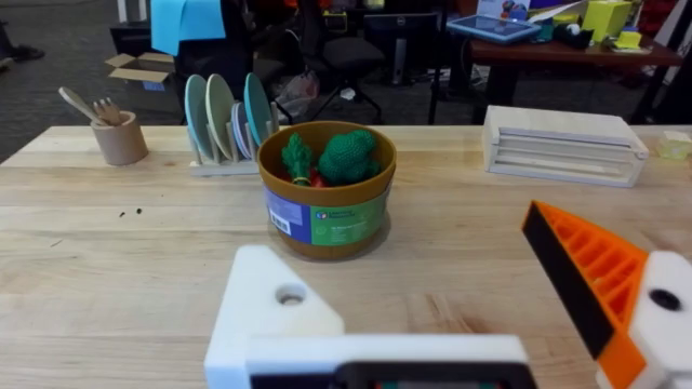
> How wide must the gripper open to fit around the bucket near (328, 219) (inches)?
4.7
> What's nearer the camera in this picture, the bucket near (328, 219) or the cardboard box near (145, 71)?
bucket
> Depth reading at the plain white holder near (236, 166) (inches)?
21.2
